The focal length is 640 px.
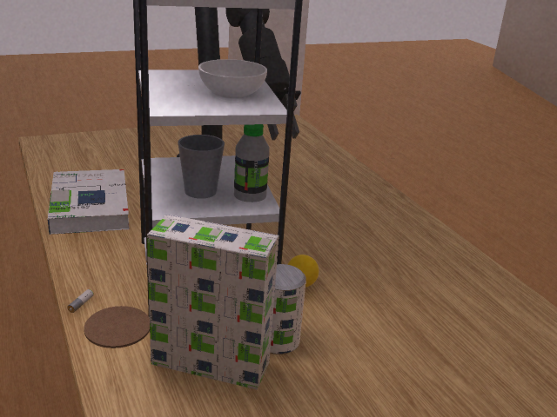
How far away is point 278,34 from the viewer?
7.304ft

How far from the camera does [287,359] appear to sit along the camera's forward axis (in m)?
0.95

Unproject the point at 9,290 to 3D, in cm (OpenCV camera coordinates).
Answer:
(-95.5, 29.2, 228.4)

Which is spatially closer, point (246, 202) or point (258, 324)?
point (258, 324)

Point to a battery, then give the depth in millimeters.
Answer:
(80, 301), 1024 millimeters

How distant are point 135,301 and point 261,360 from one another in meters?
0.28

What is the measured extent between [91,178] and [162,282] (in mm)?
605

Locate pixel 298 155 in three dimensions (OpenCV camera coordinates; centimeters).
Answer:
(5.1, -13.9, 166.7)

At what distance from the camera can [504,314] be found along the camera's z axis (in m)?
1.09

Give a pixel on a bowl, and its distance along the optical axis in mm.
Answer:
(231, 83), 928 mm

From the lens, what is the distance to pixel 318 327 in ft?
3.36

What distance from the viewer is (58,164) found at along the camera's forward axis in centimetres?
151.5

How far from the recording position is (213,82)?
0.94 metres

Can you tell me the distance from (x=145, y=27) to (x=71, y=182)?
0.63 meters

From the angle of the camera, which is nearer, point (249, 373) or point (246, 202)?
point (249, 373)

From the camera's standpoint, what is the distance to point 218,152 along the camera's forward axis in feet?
3.23

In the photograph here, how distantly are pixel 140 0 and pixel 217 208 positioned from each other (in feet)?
1.09

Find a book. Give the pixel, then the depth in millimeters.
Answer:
[88,201], 1282 millimeters

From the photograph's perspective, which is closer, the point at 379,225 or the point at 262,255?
the point at 262,255

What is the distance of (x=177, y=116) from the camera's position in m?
0.88

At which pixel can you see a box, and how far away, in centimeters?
[211,299], 84.1 centimeters
